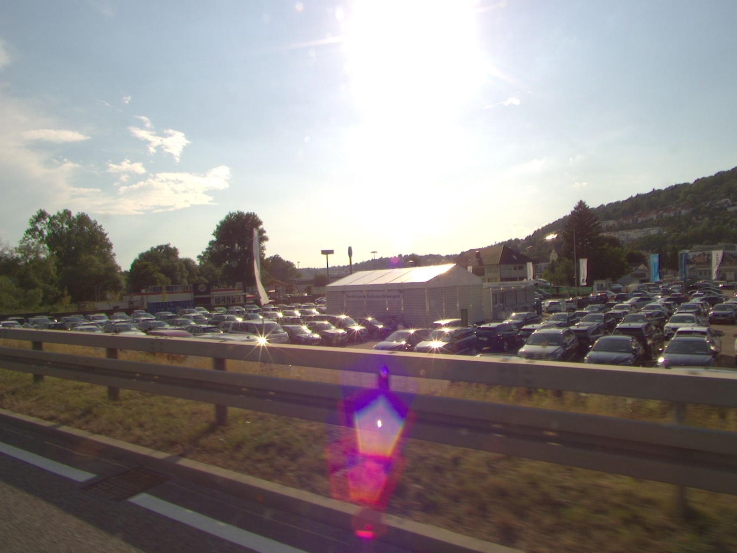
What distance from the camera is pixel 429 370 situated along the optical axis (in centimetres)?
2102

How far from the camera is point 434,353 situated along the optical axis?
69.3 ft

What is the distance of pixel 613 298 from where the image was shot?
7597 cm

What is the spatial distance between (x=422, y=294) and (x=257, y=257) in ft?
53.9

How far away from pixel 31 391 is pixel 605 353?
59.0ft

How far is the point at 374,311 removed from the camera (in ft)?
133

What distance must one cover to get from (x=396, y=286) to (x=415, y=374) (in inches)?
754

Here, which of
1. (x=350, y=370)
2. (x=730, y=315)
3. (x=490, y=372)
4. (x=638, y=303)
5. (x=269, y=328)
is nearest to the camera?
(x=490, y=372)

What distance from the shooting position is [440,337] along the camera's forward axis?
2344cm

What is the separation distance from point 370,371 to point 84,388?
15.5 m

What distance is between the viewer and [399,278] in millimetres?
41657

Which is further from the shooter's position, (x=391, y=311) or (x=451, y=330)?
(x=391, y=311)

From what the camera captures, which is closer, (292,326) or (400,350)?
(400,350)

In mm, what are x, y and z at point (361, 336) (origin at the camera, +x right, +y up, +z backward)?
(-500, -4105, -32372)

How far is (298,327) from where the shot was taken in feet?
118

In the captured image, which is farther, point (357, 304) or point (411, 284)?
point (357, 304)

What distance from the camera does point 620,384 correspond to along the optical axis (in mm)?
16323

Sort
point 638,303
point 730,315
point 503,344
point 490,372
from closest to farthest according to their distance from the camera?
point 490,372 < point 503,344 < point 730,315 < point 638,303

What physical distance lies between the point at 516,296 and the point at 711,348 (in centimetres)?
3691

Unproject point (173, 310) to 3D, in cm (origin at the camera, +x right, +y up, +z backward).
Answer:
(-2581, -444, -6117)

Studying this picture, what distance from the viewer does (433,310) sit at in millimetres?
37544

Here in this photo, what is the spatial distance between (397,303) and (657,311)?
2341 cm

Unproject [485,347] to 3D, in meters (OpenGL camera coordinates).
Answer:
(6.63, -3.84, -25.24)
